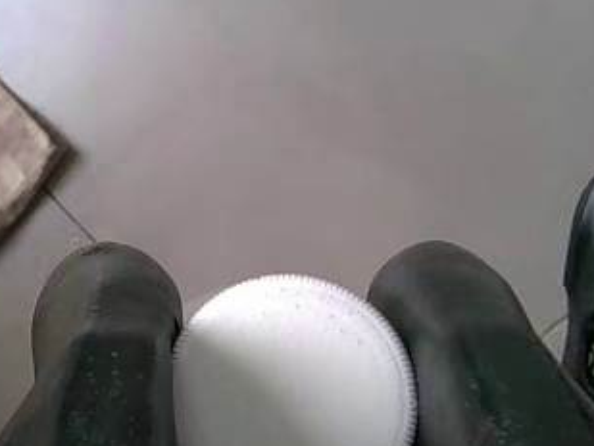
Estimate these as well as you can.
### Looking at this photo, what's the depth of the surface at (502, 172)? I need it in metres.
0.62 metres

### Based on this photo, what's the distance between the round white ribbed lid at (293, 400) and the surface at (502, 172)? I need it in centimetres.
56 centimetres

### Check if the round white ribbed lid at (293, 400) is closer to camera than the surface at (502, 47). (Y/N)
Y

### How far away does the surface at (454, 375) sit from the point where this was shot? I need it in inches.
3 inches

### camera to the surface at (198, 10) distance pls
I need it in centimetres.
64 centimetres

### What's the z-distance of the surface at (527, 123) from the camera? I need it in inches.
24 inches

